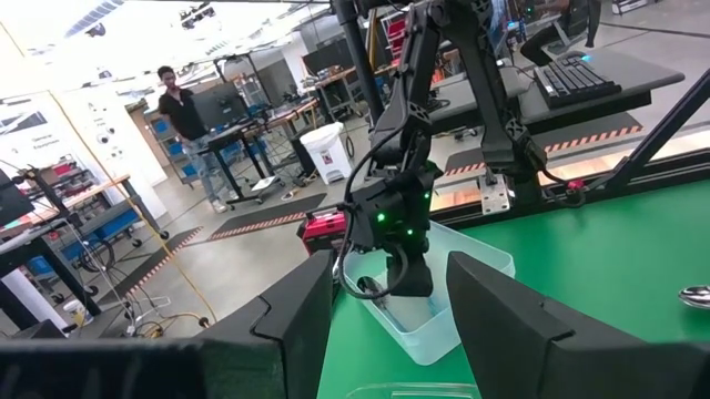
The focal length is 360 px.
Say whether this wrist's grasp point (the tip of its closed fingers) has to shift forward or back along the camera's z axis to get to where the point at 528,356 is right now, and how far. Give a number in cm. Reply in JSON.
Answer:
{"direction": "back", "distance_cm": 4.5}

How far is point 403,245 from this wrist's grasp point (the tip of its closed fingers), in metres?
0.401

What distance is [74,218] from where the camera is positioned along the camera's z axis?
2.649m

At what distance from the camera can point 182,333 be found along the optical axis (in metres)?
2.516

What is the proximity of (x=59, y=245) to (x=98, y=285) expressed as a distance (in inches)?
27.52

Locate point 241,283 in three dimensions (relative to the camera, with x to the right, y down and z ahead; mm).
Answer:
(-927, 638, 2846)

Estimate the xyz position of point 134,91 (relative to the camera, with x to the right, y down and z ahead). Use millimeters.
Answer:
(-3329, -1662, 5307)

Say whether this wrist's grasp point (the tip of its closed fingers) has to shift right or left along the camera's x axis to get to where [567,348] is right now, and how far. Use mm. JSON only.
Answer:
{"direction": "right", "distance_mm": 23}

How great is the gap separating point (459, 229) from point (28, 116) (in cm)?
596.4

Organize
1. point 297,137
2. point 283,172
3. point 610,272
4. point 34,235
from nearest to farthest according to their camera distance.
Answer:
point 610,272 → point 34,235 → point 297,137 → point 283,172

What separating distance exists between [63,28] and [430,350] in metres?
5.415

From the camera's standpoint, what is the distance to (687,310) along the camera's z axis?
1.266 feet

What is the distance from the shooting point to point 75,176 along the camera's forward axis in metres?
4.863

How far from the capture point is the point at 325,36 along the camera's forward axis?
540.8cm

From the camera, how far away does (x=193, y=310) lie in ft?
8.964

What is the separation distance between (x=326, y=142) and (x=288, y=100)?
1.745 meters

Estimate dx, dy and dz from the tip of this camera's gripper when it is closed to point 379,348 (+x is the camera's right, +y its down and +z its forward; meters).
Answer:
(0.021, 0.189, 0.402)

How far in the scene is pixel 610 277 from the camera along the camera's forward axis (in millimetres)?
464

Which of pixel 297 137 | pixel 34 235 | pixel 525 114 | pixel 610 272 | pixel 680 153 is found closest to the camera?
pixel 610 272

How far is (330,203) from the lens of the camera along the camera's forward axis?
3.663 metres

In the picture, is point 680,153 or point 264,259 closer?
point 680,153

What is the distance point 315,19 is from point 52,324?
487.6 cm

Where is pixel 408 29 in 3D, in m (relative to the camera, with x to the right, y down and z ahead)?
(0.068, -0.232, 0.478)

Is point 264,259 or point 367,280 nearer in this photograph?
point 367,280

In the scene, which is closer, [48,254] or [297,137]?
[48,254]

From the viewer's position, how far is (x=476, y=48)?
1.702 ft

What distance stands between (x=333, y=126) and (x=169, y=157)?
121.07 inches
